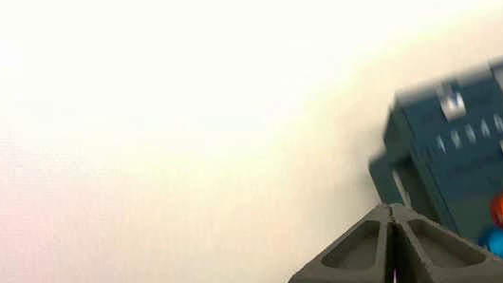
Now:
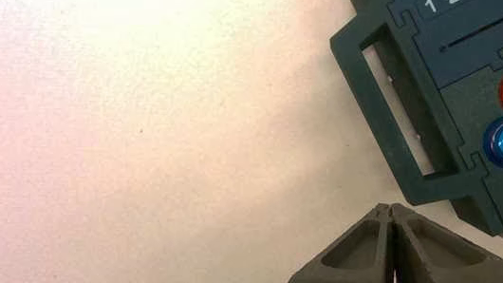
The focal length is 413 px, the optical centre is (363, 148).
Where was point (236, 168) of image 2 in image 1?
[280, 257]
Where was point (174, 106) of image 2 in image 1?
[240, 204]
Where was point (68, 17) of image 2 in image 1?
[177, 132]
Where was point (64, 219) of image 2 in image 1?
out of view
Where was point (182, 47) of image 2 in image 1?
[255, 160]
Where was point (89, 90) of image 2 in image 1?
[179, 185]
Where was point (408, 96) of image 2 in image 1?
[423, 208]
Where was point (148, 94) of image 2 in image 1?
[222, 192]
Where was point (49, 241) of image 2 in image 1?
out of view
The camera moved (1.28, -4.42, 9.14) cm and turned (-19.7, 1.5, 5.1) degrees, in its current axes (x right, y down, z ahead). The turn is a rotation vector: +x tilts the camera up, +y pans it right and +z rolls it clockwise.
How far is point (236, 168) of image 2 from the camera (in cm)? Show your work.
In image 1: (280, 257)
Lens distortion: small
Without the rotation = (280, 257) rotated by (19.7, -1.5, -5.1) degrees = (275, 120)
Shift in y = 120 - 168 = -48 px
Pixels from centre = 120 - 148 = -28 px
Depth = (focal length · move down - pixels from centre · move ahead) / shift = (413 · (-4.42) - (-28) · 9.14) / (-48) = (-1825.46 - (-255.92)) / (-48) = -1569.54 / (-48) = 32.7 cm
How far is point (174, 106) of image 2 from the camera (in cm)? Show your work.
In image 1: (240, 204)
Lens distortion: small
Without the rotation = (240, 204) rotated by (19.7, -1.5, -5.1) degrees = (226, 72)
Shift in x = 226 - 174 = 52 px
Pixels from centre = 226 - 363 = -137 px
Depth = (focal length · move right - pixels from centre · move ahead) / shift = (413 · 1.28 - (-137) · 9.14) / 52 = (528.64 - (-1252.18)) / 52 = 1780.82 / 52 = 34.2 cm
